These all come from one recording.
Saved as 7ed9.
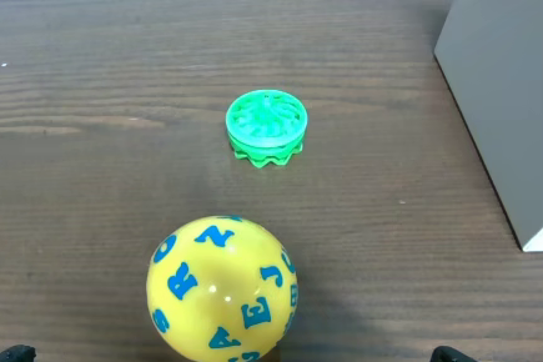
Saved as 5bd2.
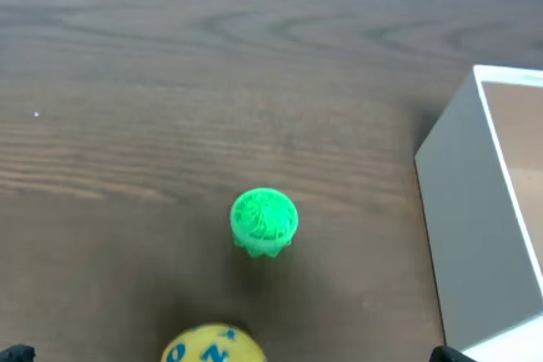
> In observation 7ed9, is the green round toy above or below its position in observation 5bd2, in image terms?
Above
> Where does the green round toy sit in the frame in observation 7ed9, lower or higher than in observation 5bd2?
Higher
